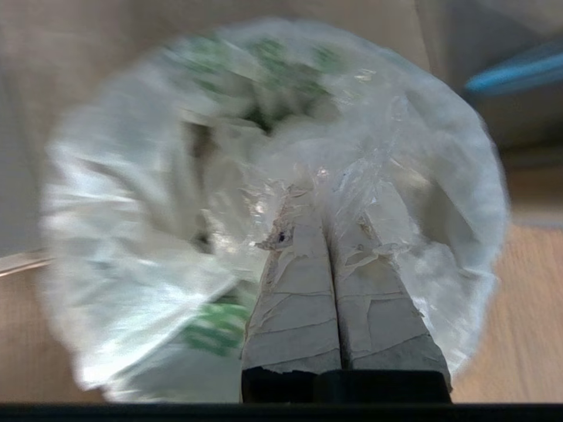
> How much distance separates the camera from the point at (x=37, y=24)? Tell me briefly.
I'd estimate 50.3cm.
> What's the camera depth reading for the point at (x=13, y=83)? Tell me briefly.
It's 49.5cm away.
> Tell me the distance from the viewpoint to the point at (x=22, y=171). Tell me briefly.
That's 48.7cm.
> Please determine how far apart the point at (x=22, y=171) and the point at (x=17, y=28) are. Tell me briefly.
About 19.1cm.
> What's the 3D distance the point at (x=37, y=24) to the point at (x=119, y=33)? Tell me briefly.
It's about 10.8cm.
